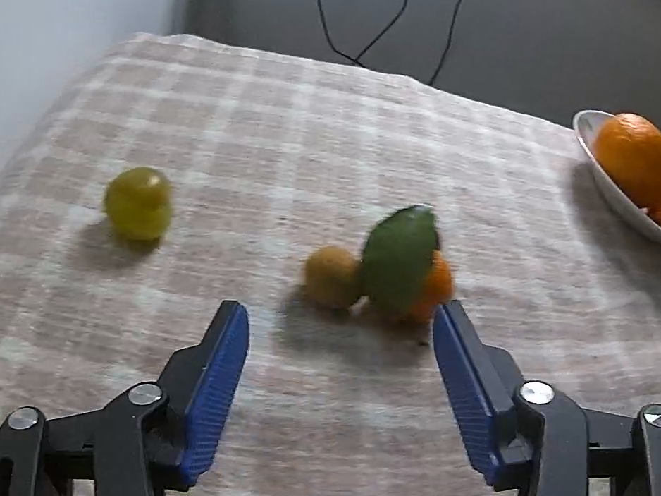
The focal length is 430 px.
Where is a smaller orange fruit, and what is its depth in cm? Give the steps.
Location: (437, 291)
Edge pixels: (422, 322), (447, 263)
Apparent span = √((447 − 422)² + (322 − 263)²) = 64 px
Actual span ≈ 2.8 cm
Distance from the camera = focal length × actual span / apparent span = 430 × 2.8 / 64 = 18.8 cm
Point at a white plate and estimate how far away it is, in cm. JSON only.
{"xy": [586, 122], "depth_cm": 34.4}
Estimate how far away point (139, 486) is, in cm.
5.1
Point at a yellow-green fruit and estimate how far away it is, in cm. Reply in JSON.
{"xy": [136, 202], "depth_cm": 17.5}
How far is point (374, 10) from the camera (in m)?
0.57
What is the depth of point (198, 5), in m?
0.57
